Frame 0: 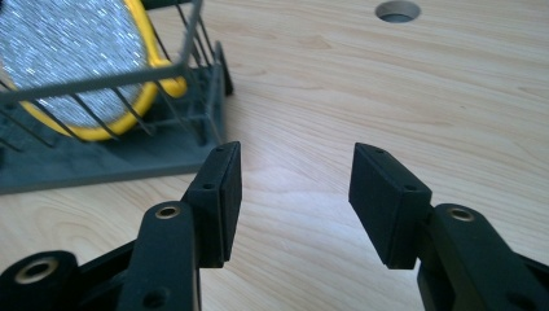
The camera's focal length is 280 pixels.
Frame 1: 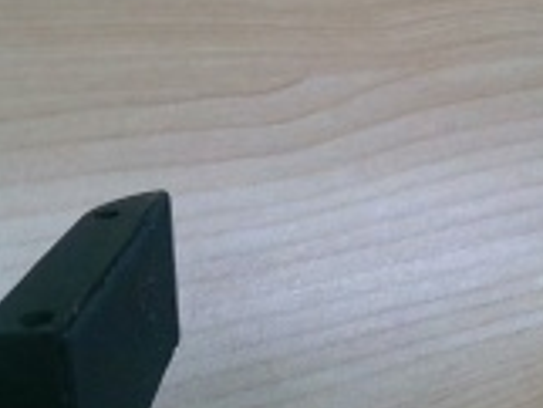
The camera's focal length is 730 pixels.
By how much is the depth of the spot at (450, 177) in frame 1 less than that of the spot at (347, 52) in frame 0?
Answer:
4 inches
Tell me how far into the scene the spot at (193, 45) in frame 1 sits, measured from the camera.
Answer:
8 inches
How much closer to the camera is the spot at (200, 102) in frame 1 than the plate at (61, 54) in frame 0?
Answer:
1 inch
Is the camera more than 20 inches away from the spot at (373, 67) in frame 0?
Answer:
No
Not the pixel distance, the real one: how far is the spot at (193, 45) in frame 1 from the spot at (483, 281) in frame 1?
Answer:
4 inches
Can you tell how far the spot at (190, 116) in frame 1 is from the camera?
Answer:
7 inches
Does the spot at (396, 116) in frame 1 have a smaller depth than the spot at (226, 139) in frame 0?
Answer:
Yes
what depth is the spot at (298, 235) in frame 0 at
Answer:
8 inches
